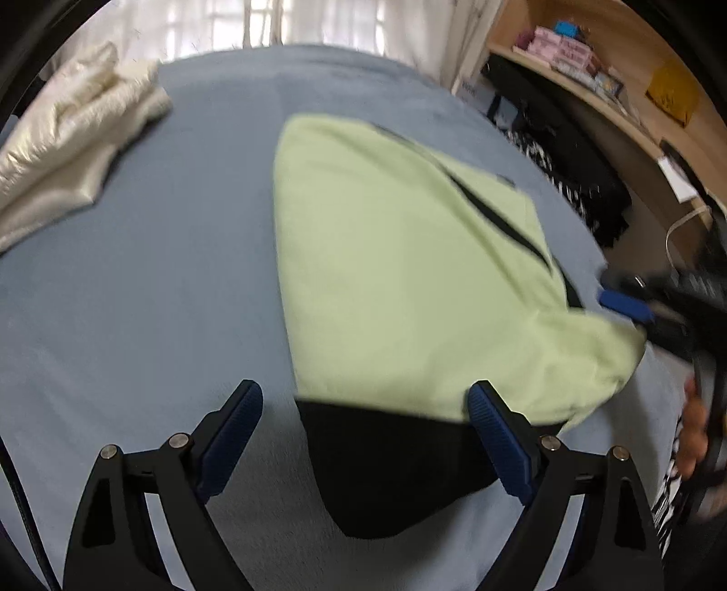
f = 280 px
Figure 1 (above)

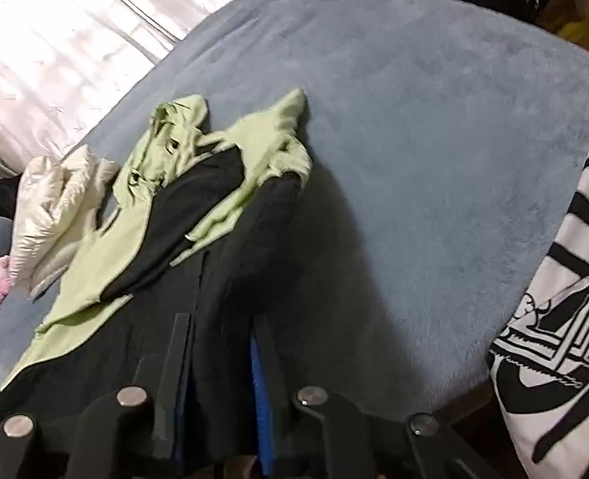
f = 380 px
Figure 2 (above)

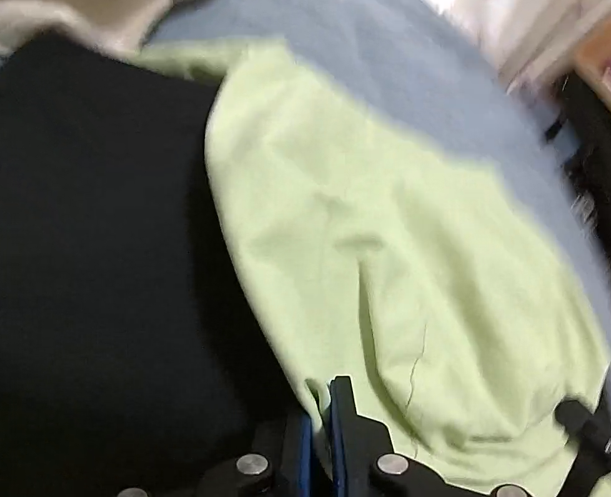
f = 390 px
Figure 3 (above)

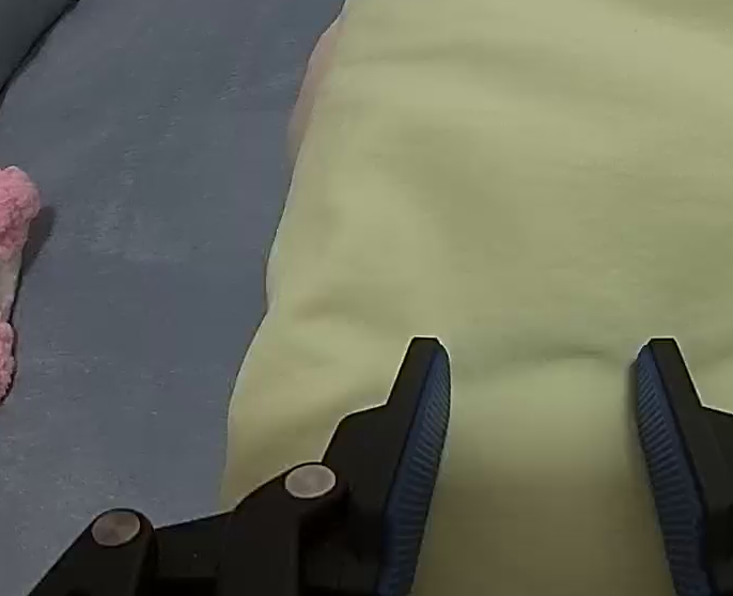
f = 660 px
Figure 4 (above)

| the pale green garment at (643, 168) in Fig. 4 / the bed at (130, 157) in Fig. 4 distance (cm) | 42.2 |
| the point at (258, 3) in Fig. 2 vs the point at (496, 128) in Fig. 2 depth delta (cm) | 68.3 |
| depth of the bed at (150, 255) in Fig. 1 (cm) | 17.6 |
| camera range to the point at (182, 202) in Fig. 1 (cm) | 21.0 |
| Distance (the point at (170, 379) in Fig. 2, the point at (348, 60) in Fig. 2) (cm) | 52.3 |
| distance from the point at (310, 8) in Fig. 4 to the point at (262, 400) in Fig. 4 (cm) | 48.9 |
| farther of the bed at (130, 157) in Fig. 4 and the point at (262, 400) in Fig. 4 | bed at (130, 157) in Fig. 4 |
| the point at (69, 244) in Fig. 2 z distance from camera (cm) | 65.4 |
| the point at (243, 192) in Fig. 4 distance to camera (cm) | 42.6 |
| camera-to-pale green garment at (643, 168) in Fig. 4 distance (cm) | 13.5 |
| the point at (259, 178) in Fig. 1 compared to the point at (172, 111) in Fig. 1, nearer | point at (259, 178) in Fig. 1 |
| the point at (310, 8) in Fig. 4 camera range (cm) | 53.8 |
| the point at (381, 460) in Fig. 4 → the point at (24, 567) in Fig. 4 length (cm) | 32.8 |
